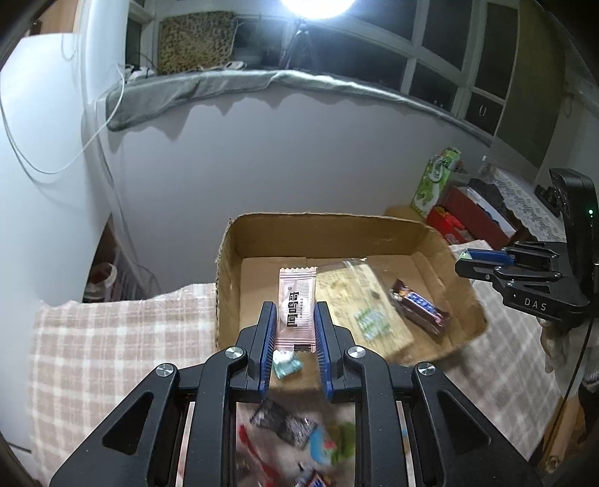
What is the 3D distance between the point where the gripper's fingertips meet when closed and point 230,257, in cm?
11.5

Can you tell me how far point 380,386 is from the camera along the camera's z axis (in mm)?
61

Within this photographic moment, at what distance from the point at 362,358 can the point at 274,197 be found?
2.069 ft

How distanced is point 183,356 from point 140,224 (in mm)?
551

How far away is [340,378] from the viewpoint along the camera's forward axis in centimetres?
7.1

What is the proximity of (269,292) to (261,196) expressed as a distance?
45.9cm

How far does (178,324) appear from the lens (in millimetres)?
202

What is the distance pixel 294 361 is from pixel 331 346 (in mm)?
115

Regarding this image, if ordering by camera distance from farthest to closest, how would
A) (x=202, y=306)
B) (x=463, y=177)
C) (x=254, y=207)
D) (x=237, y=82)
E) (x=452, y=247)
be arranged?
(x=463, y=177) > (x=254, y=207) > (x=237, y=82) > (x=452, y=247) > (x=202, y=306)

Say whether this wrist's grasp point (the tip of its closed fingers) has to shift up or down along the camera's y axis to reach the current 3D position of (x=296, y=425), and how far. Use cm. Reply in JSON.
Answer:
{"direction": "down", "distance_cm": 10.7}

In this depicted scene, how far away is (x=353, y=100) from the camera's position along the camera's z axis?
0.52 m

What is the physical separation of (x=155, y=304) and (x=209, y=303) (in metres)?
0.06

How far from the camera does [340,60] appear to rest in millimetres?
993

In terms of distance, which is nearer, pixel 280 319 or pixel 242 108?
pixel 280 319

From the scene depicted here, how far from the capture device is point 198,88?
1.256ft

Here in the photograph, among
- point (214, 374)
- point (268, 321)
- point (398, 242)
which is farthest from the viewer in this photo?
point (398, 242)

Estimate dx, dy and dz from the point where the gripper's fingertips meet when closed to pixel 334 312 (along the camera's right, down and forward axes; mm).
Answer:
(35, 20, 62)

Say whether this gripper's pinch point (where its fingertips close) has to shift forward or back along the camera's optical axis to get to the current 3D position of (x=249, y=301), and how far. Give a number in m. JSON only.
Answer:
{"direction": "forward", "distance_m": 0.101}

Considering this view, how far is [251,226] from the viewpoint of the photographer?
0.797 feet

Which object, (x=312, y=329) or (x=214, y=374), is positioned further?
(x=312, y=329)

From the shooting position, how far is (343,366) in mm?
77

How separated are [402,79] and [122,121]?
5.446 ft

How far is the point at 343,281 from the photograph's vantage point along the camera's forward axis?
8.49 inches

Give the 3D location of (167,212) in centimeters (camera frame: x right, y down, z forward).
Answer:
(-36.1, -10.5, 57.8)

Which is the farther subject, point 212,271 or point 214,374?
point 212,271

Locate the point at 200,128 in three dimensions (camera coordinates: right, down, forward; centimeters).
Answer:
(-22.2, -28.4, 45.8)

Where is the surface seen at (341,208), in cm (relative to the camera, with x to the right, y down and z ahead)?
(16.4, -14.3, 79.1)
